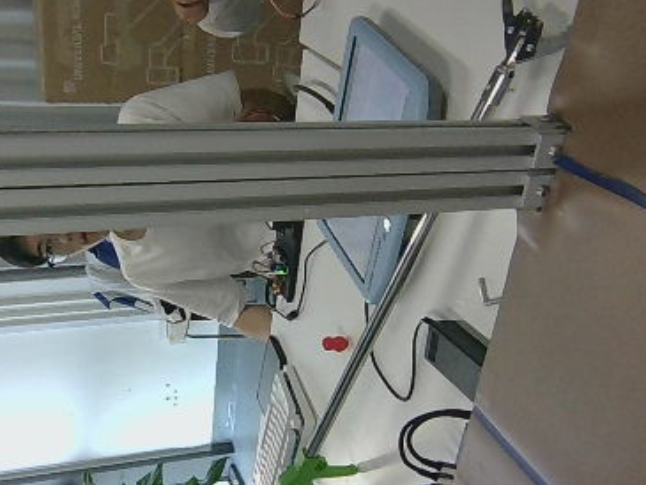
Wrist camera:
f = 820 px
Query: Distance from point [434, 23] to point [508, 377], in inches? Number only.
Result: 16.0
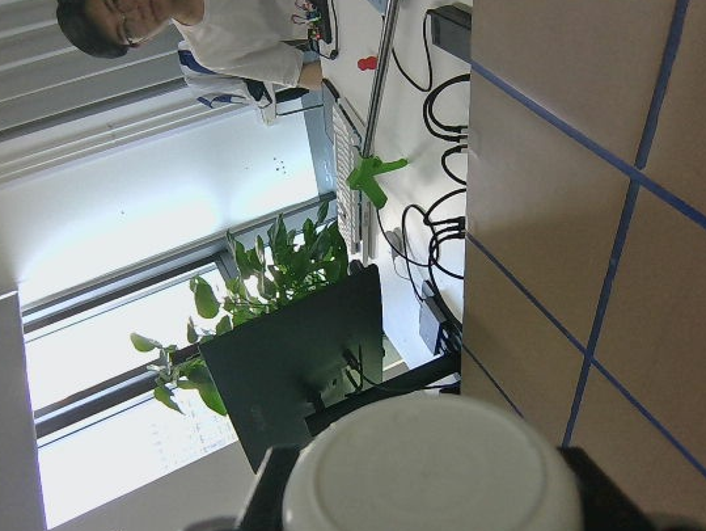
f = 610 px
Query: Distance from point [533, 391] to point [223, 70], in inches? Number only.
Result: 46.0
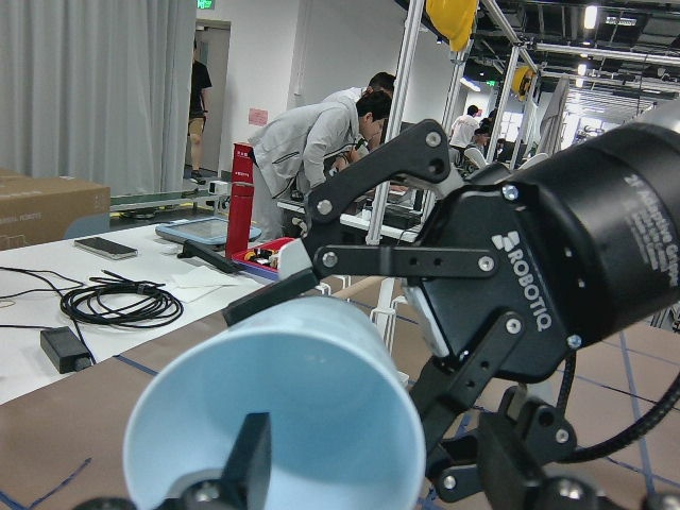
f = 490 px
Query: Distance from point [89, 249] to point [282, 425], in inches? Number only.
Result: 49.6
